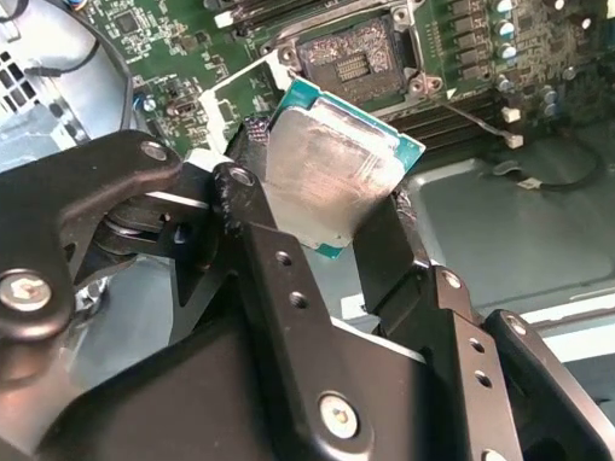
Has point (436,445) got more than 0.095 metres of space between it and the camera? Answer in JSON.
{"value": false}
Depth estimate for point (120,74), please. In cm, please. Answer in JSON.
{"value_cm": 30.0}
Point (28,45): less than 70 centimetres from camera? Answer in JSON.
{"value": true}
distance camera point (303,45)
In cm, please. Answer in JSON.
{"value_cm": 28.6}
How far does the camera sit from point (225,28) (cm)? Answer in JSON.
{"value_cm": 28.2}
